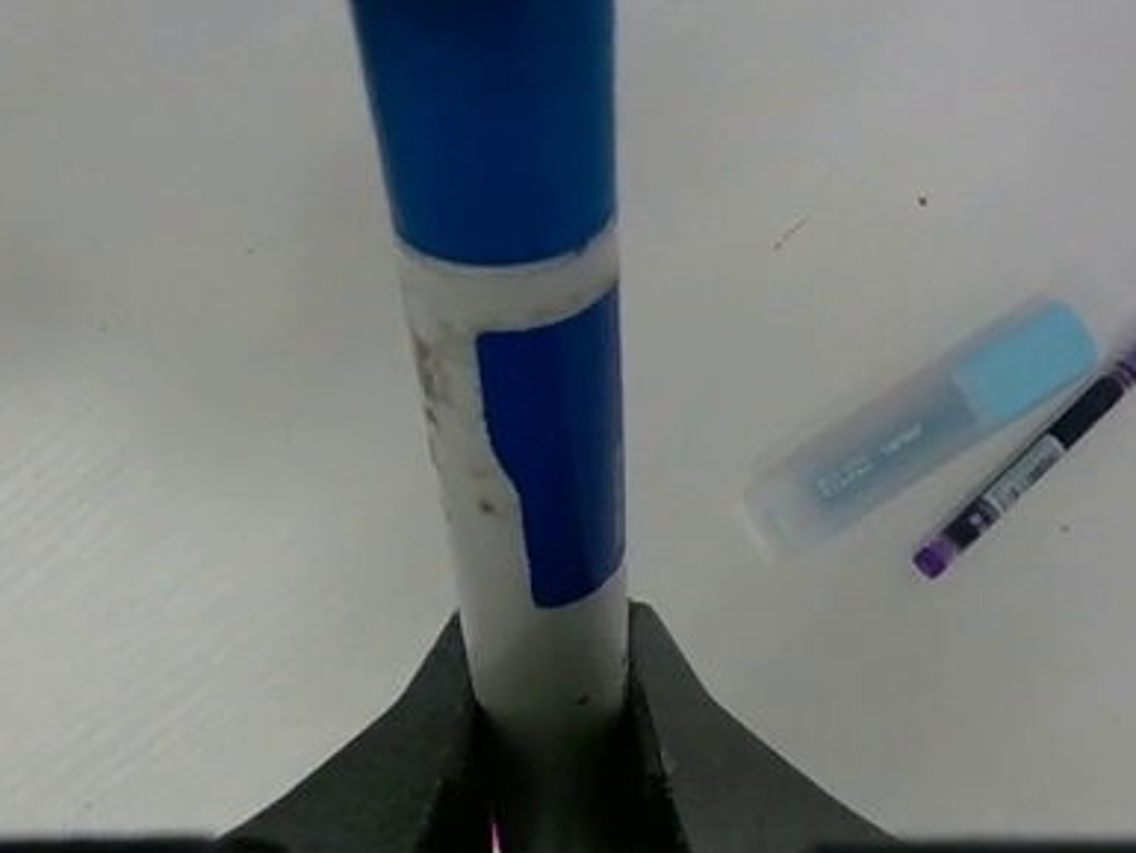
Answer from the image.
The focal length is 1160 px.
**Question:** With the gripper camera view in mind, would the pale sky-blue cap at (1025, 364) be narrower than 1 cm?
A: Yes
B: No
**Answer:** B: No

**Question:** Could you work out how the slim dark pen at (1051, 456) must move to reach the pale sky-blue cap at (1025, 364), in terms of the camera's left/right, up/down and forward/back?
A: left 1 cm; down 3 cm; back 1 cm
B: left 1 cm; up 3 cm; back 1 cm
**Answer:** B: left 1 cm; up 3 cm; back 1 cm

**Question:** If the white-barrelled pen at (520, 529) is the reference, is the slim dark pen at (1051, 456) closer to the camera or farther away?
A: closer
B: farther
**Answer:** B: farther

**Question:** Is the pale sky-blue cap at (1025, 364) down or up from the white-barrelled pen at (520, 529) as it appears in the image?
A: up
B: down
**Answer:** A: up

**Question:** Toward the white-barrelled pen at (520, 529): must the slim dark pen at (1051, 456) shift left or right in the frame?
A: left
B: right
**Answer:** A: left

